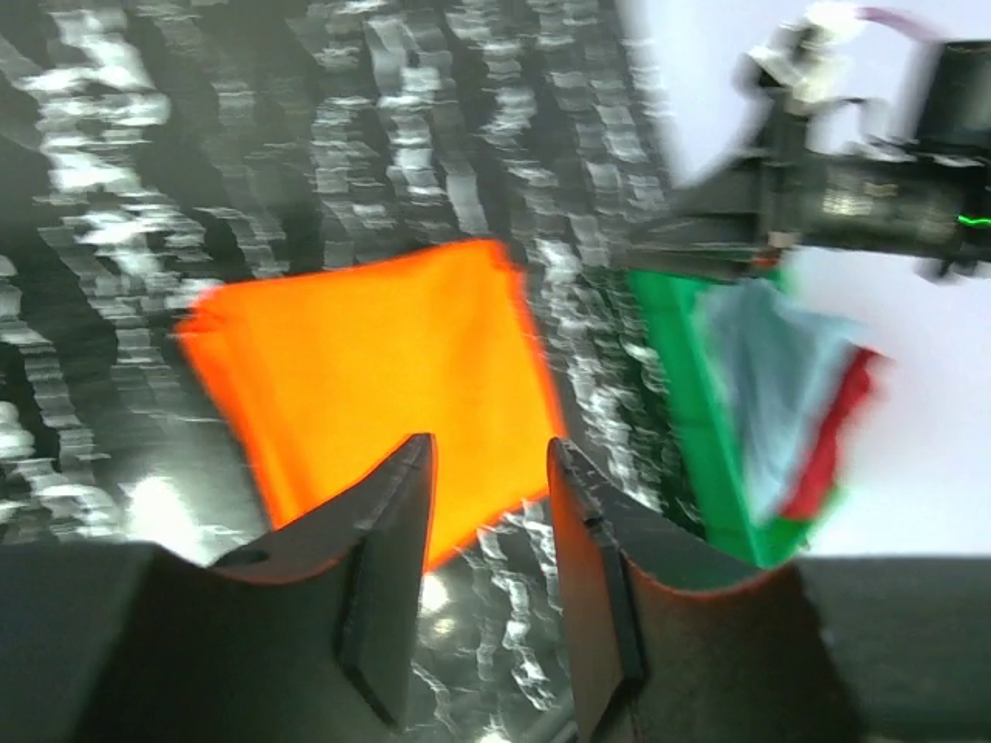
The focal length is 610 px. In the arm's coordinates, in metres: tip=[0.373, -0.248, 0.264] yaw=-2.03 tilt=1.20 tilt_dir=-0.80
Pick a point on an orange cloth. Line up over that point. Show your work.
Orange cloth: pixel (332, 364)
Where the gripper would land: (194, 480)
Offset right in the picture ≈ 0.065 m
Offset up in the picture ≈ 0.074 m
Picture right, in the arm's axes = (cos(yaw), sin(yaw)) = (cos(-2.03), sin(-2.03)) = (-0.443, -0.896)
Picture up, in the arm's axes = (-sin(yaw), cos(yaw)) = (0.896, -0.443)
Move = offset right * picture right + offset up * picture up = 0.065 * (-0.443, -0.896) + 0.074 * (0.896, -0.443) = (0.038, -0.091) m
New position = tip + move = (0.373, -0.248) + (0.038, -0.091) = (0.411, -0.339) m
Distance to move = sqrt(0.038^2 + (-0.091)^2) = 0.099 m
Lined up before moving (within 0.02 m)? 0.099 >= 0.02, so no
